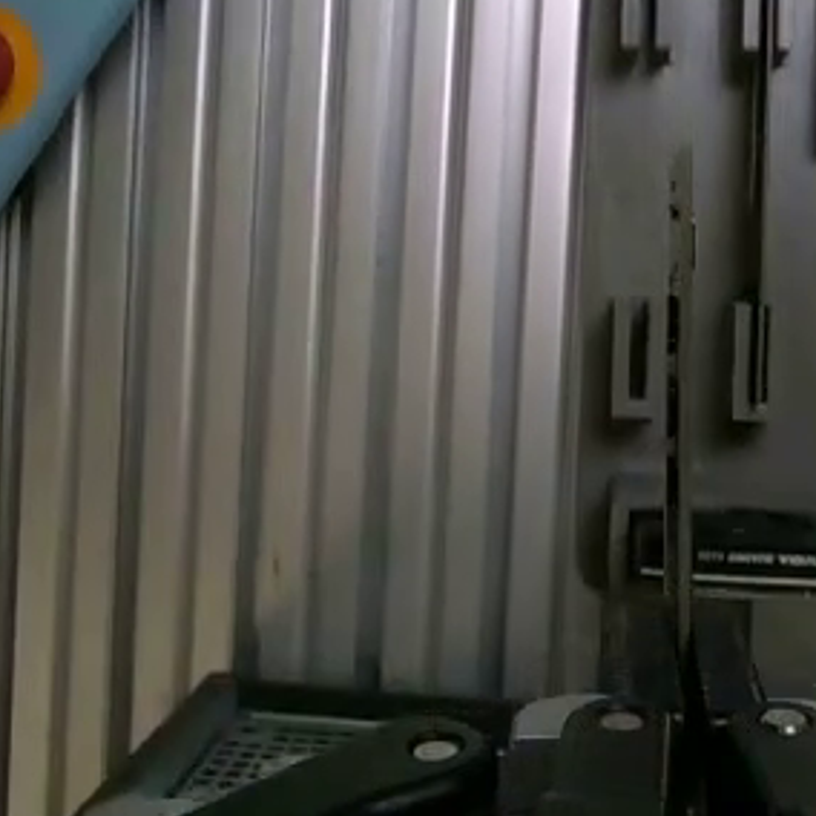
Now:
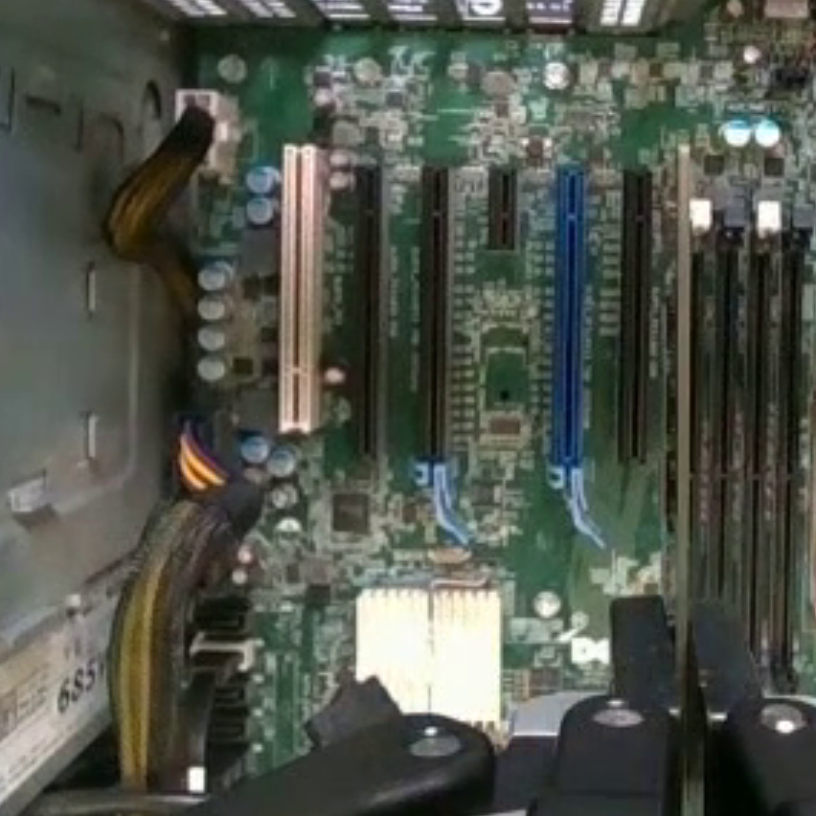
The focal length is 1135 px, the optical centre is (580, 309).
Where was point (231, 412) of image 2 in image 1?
out of view
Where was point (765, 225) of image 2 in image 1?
out of view
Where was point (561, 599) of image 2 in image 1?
out of view
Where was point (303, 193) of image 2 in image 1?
out of view
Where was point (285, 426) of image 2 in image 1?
out of view
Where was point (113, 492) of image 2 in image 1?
out of view
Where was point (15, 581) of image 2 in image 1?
out of view
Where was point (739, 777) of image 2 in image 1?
on the gripper
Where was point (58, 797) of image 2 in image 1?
out of view
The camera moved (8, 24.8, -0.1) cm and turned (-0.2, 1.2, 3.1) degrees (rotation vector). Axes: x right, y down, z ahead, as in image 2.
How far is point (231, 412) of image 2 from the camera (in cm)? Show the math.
Match in image 1: out of view, so can't triangulate
Depth by eye: about 34.7 cm
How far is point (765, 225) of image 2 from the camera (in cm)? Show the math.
Match in image 1: out of view, so can't triangulate
Depth by eye: about 33.6 cm
